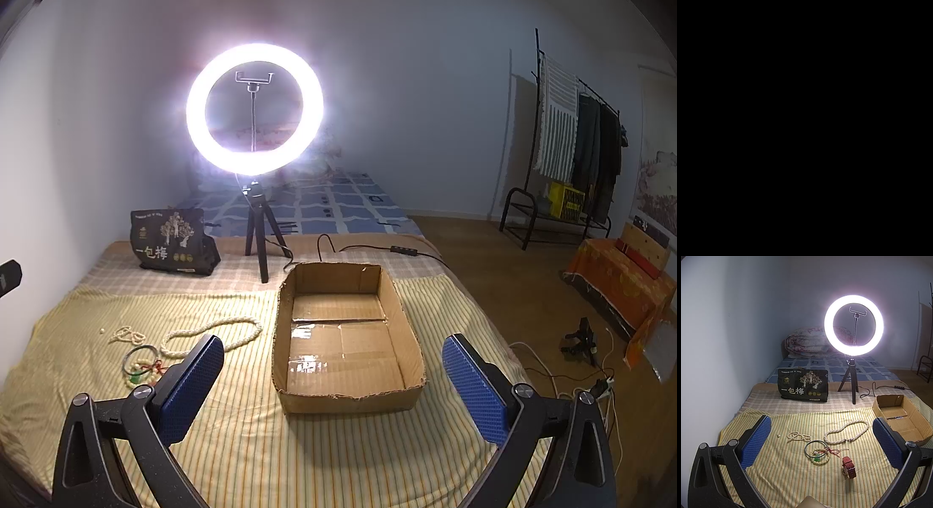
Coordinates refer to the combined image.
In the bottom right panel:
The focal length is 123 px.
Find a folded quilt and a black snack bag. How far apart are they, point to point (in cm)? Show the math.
Folded quilt: pixel (808, 341), depth ≈ 118.6 cm
Black snack bag: pixel (803, 386), depth ≈ 54.2 cm
Offset in the image plane ≈ 41.9 cm
Depth offset = 118.6 - 54.2 = 64.4 cm
Distance = √(offset in the image plane² + depth offset²) = √(41.9² + 64.4²) = 76.8 cm
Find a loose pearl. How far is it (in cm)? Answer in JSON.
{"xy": [778, 436], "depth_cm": 36.3}
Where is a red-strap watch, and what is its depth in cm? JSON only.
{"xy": [849, 467], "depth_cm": 23.0}
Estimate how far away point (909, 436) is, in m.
0.325
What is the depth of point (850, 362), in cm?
52.8
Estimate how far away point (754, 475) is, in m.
0.225
